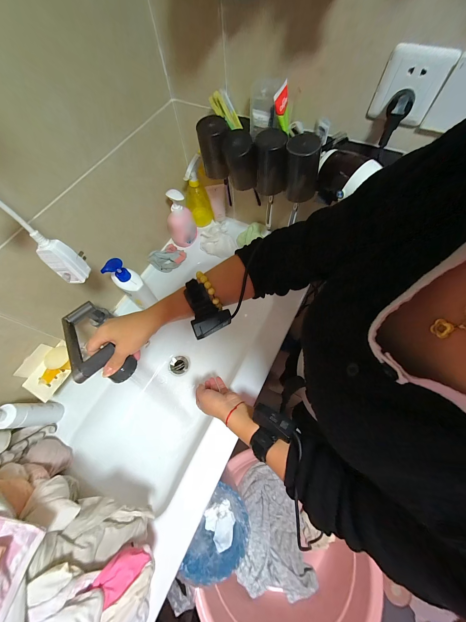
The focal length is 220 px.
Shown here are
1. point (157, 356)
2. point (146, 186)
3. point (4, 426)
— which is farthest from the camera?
point (157, 356)

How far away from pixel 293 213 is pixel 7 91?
0.535 metres

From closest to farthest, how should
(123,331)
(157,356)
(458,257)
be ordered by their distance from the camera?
(458,257)
(123,331)
(157,356)

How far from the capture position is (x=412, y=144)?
0.408 meters

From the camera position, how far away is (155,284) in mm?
689

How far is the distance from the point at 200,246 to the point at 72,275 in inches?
15.99

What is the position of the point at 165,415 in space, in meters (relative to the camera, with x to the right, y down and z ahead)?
(-0.194, 0.300, 0.641)

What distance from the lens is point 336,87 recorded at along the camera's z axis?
0.390 m

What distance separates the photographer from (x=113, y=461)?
1.805 ft

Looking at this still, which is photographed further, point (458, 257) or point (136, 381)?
point (136, 381)

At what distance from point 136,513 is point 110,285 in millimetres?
499

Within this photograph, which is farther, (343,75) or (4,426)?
(4,426)

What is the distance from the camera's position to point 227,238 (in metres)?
0.688

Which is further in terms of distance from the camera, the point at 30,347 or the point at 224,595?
the point at 224,595

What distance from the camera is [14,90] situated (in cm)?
32.3

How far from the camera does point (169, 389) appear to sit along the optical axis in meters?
0.680

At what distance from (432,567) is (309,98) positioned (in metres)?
0.645

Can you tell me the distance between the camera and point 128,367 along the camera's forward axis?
40.6 centimetres

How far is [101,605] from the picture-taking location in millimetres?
310

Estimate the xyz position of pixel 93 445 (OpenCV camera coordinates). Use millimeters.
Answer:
(-343, 330, 551)

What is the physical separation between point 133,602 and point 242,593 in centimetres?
53.1

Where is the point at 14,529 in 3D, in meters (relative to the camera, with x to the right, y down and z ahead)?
(-0.293, 0.294, 0.301)

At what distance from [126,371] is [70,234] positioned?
1.023ft
